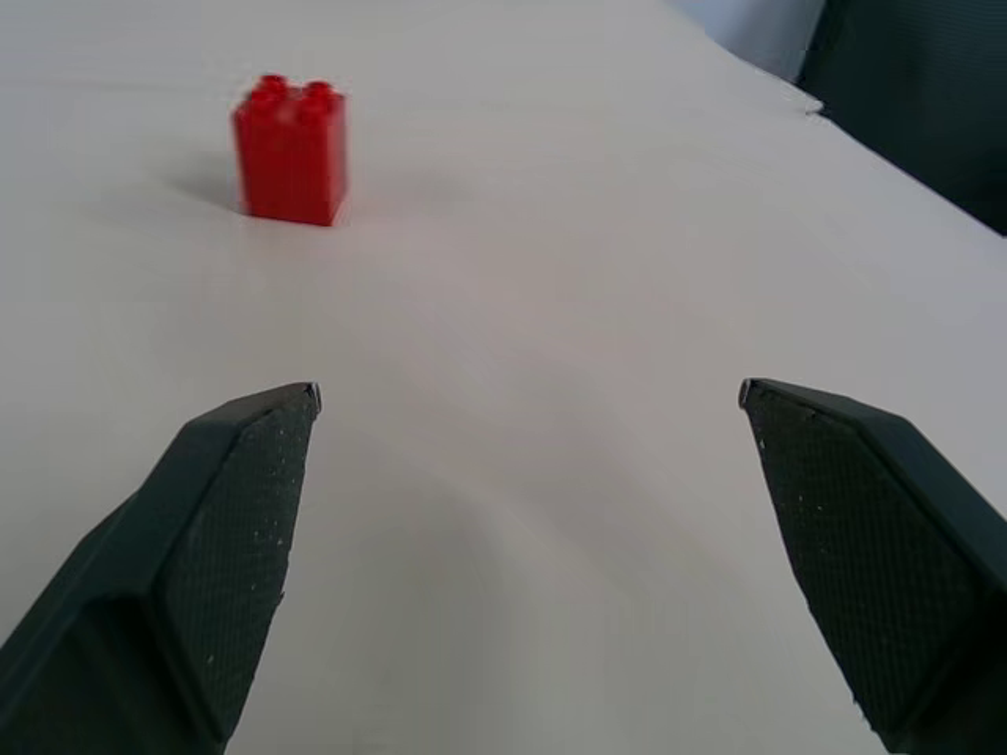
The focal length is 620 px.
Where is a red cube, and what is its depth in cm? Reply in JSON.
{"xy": [291, 150], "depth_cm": 20.1}
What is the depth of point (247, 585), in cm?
7.3
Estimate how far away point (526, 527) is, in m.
0.14
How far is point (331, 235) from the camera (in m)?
0.22
